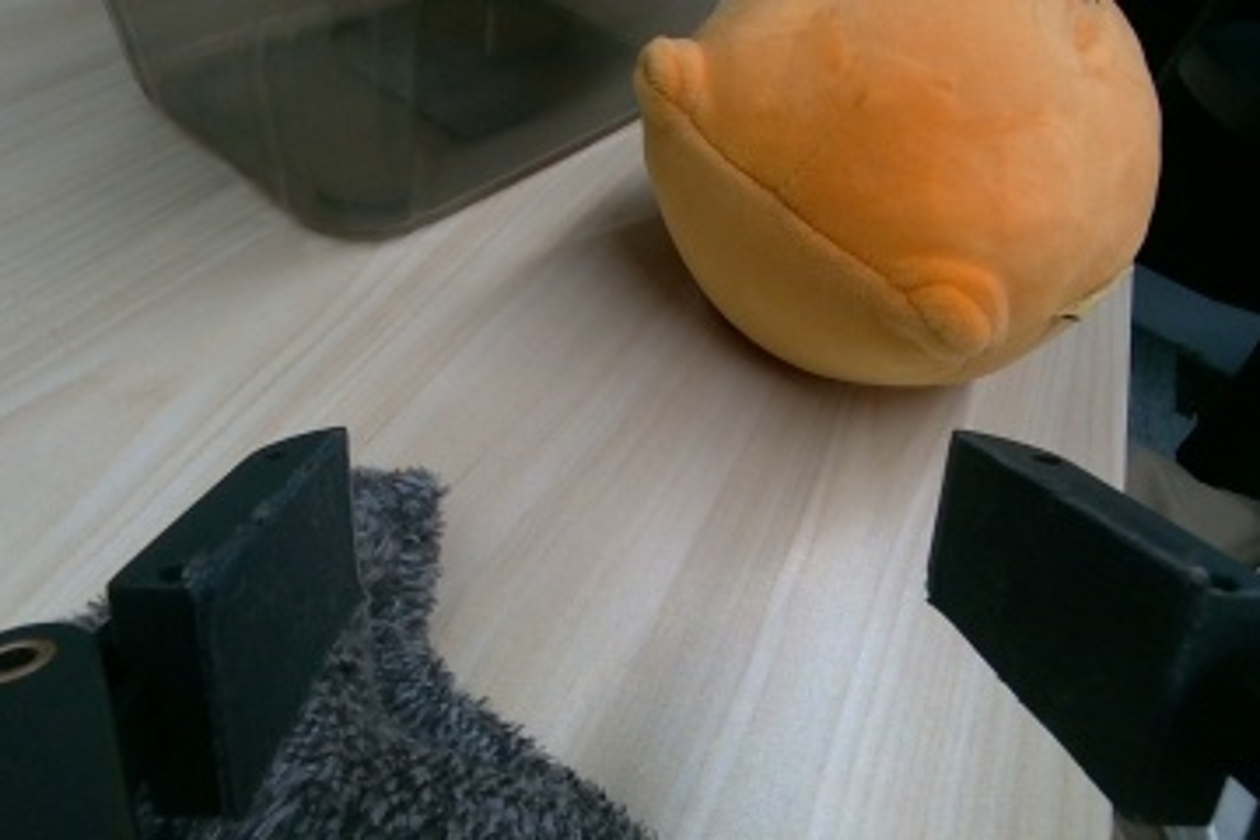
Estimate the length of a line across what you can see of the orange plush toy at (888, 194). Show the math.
Actual size ~ 12.2 cm
Endpoints: (656, 194), (1153, 194)
Size in the image = 1153 - 656 = 497 px
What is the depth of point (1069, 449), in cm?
23.1
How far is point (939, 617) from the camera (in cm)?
18.6
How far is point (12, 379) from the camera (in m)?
0.185
